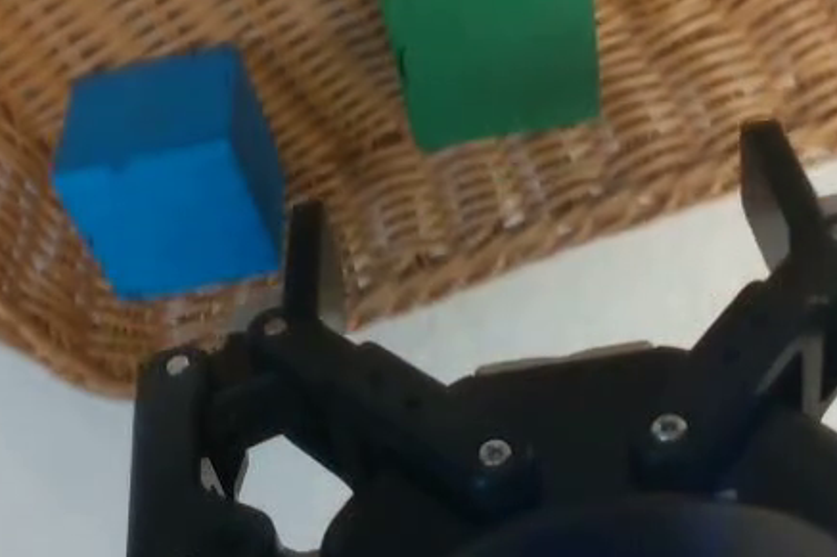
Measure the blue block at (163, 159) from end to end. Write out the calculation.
True size ~ 6.6 cm
Opposite edges: (140, 64), (195, 291)
Size in pixels = sqrt((195 - 140)**2 + (291 - 64)**2) = 234 px
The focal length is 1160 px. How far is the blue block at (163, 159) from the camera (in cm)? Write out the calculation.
Distance = focal length * true size / size in pixels = 1160 * 6.6 / 234 = 32.7 cm
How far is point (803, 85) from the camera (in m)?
0.32
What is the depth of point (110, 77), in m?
0.33
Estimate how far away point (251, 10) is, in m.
0.33
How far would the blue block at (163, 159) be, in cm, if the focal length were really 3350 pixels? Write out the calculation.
Distance = focal length * true size / size in pixels = 3350 * 6.6 / 234 = 94.5 cm
